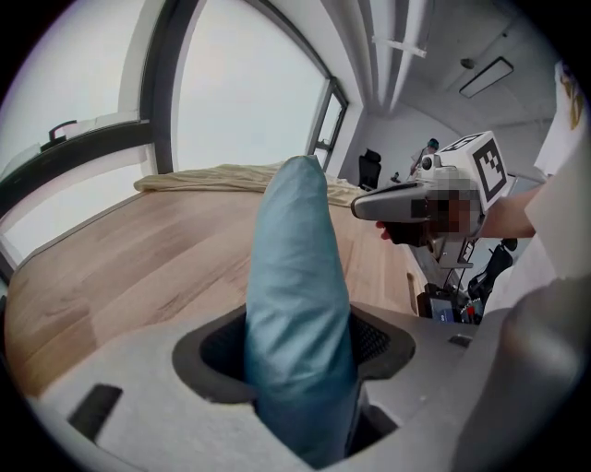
- quick check: the folded umbrella at (300,277) or point (217,171) closer to cam?
- the folded umbrella at (300,277)
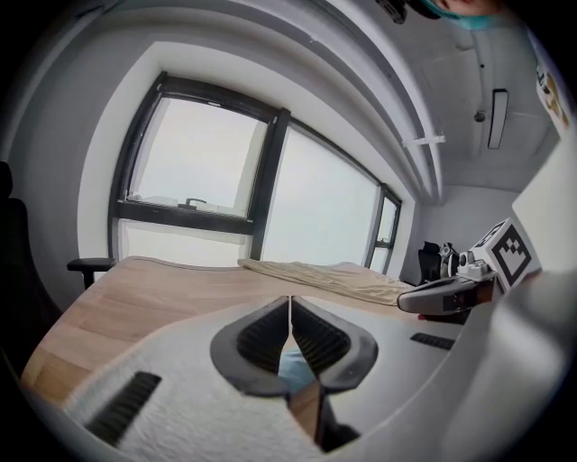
- quick check: point (282,254) or point (377,170) closer to cam?
- point (282,254)
